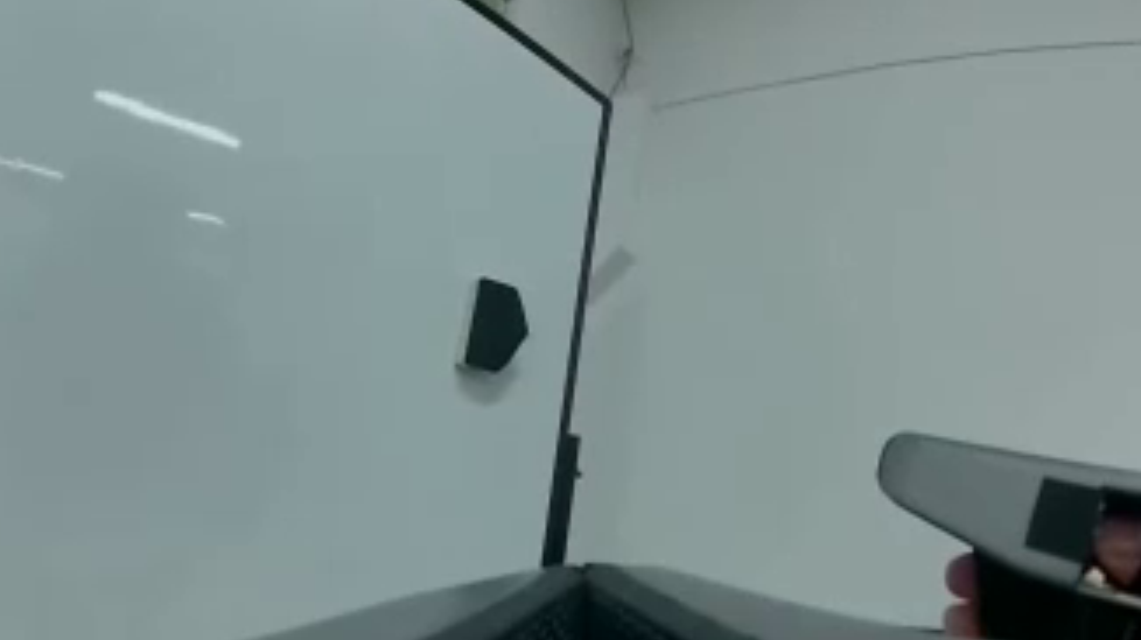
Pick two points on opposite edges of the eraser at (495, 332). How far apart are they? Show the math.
True size ≈ 10.9 cm
Endpoints: (489, 372), (504, 286)
Size in pixels = sqrt((504 - 489)^2 + (372 - 286)^2) = 87 px
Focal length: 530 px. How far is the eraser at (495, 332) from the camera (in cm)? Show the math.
Depth = focal length * true size / size in pixels = 530 * 10.9 / 87 = 66.4 cm
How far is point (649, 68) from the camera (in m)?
1.61
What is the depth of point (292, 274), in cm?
49.2
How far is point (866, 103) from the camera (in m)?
1.23
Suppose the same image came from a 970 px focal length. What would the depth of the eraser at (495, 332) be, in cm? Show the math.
Depth = focal length * true size / size in pixels = 970 * 10.9 / 87 = 121.5 cm
